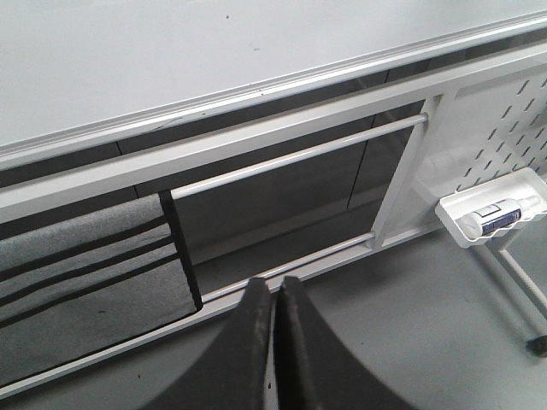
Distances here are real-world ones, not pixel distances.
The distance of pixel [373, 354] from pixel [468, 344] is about 0.241 m.
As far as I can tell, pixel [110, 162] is 0.344 m from the camera.
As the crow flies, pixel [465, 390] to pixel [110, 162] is 0.986 m.
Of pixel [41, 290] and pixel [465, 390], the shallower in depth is pixel [41, 290].
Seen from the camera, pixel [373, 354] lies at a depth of 1.020 m.
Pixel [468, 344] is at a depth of 1.047 m.
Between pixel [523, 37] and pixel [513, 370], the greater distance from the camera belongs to pixel [513, 370].
